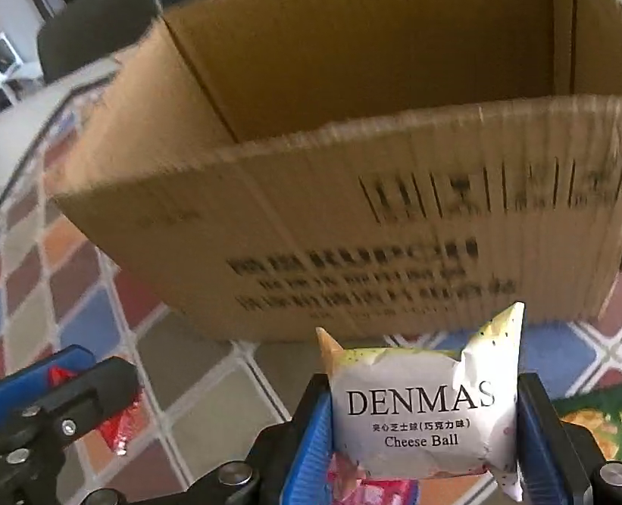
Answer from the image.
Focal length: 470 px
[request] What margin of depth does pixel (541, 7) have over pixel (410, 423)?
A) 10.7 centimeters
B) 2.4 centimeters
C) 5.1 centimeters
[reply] A
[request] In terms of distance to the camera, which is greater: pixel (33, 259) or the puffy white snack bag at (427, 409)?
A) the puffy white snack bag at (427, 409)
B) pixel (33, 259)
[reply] B
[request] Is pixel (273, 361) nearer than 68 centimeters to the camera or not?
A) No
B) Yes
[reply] B
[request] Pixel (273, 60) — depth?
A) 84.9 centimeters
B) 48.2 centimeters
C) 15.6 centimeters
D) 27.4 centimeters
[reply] D
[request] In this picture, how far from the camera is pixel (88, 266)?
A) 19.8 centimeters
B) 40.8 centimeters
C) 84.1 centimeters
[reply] B
